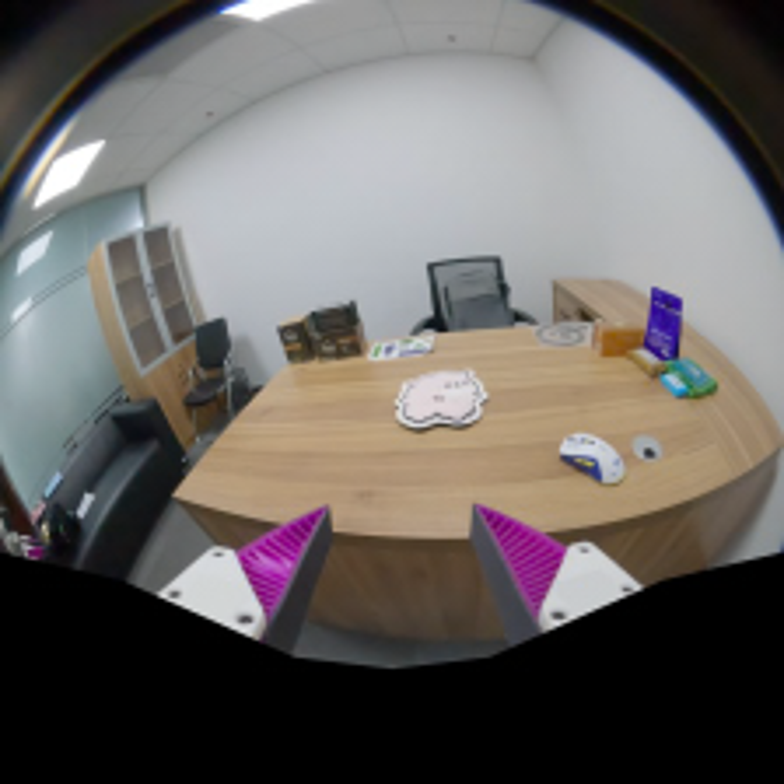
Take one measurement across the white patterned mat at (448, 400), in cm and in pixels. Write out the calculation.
Real span ≈ 18.9 cm
Edge pixels: (397, 400), (484, 400)
Span in the image = 484 - 397 = 87 px
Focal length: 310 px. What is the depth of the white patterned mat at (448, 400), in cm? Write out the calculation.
Distance from the camera = focal length * real span / span in the image = 310 * 18.9 / 87 = 67.3 cm
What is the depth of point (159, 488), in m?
1.419
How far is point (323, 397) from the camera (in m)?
0.776
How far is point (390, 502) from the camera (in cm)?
43.7
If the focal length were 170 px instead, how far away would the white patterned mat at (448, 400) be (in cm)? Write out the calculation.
Distance from the camera = focal length * real span / span in the image = 170 * 18.9 / 87 = 36.9 cm
